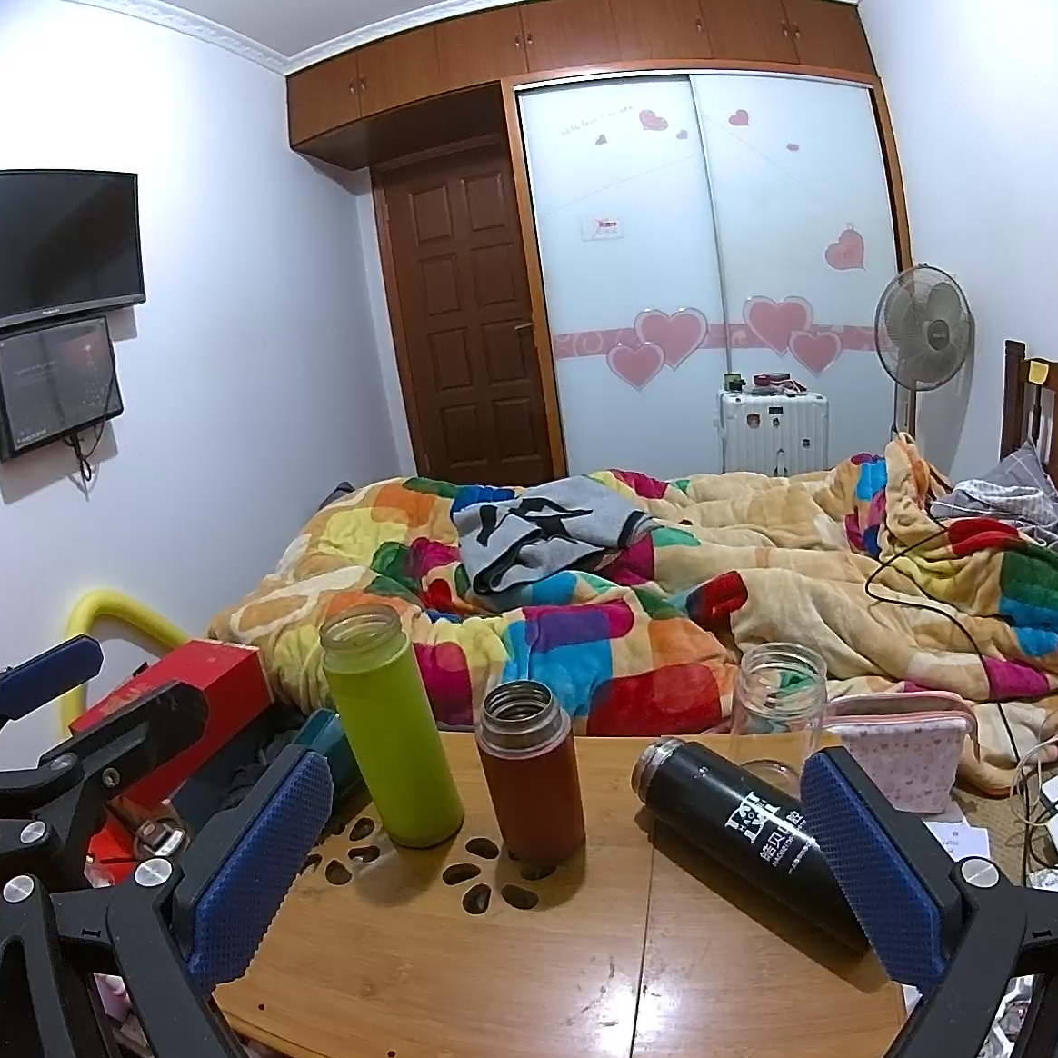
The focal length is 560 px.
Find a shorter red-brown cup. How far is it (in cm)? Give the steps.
Position in the image: (531, 780)
Opposite edges: (487, 787), (577, 768)
Span in pixels = √((577 − 487)² + (787 − 768)²) = 92 px
Real span ≈ 5.8 cm
Depth = focal length × real span / span in pixels = 560 × 5.8 / 92 = 35.3 cm
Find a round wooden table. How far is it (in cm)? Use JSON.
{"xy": [574, 993], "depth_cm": 26.8}
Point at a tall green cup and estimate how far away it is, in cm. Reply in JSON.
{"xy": [390, 725], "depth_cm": 34.0}
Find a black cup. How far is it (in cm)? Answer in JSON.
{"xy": [756, 834], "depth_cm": 30.0}
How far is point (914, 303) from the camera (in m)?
1.327
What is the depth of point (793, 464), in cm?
172.4
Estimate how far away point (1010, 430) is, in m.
1.207
